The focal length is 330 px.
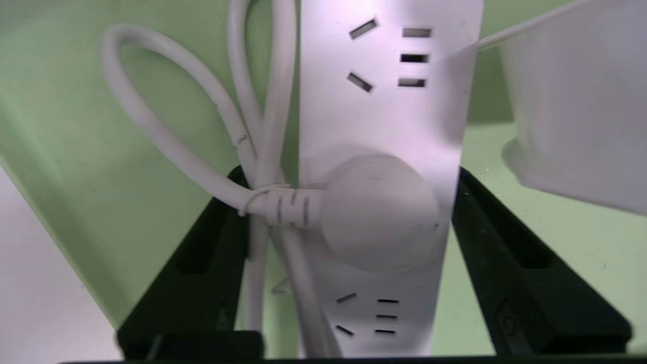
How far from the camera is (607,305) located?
6.5cm

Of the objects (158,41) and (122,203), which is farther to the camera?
(122,203)

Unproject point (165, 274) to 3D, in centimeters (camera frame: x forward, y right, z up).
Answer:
(7.3, -3.6, -2.0)

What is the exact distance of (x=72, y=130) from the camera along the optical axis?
0.13 meters

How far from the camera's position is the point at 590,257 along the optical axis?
132 millimetres

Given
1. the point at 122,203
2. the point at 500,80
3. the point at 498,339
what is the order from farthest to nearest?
the point at 122,203 > the point at 500,80 > the point at 498,339

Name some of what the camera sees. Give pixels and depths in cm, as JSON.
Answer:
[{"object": "white plastic power strip", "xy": [389, 101], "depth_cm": 9.0}, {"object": "pale green tray", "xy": [76, 126], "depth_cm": 13.3}]

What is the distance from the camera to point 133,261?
15.0 centimetres

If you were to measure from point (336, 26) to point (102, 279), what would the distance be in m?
0.15

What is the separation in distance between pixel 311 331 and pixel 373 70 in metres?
0.07

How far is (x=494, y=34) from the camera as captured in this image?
111 millimetres

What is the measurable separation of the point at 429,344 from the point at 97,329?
163mm

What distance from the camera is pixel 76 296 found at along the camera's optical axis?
0.525 feet

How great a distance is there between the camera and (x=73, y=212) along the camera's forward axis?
0.14m

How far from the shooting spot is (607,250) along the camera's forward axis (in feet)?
0.43

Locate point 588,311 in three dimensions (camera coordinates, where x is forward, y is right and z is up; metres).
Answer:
(0.064, 0.053, -0.025)

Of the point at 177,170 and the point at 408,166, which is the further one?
the point at 177,170

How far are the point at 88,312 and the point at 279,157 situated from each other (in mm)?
142
